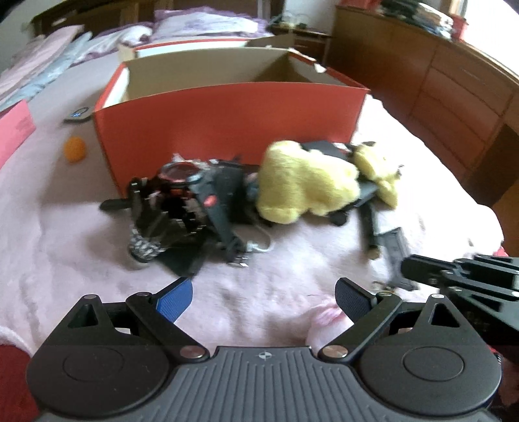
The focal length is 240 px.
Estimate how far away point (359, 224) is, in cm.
27.5
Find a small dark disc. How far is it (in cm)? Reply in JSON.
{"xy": [76, 115], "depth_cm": 38.0}
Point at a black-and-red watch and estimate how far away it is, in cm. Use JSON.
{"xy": [181, 175], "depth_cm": 18.6}
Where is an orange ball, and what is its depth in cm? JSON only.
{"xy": [74, 148], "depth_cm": 28.0}
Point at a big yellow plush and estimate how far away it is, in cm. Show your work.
Pixel: (301, 185)
Endpoints: (258, 172), (346, 205)
Apparent size = sqrt((346 - 258)^2 + (205 - 172)^2) = 94 px
Physical size ≈ 8.9 cm
Distance = focal length * physical size / apparent size = 240 * 8.9 / 94 = 22.7 cm
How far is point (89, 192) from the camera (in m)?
0.26
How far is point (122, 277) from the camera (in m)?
0.20
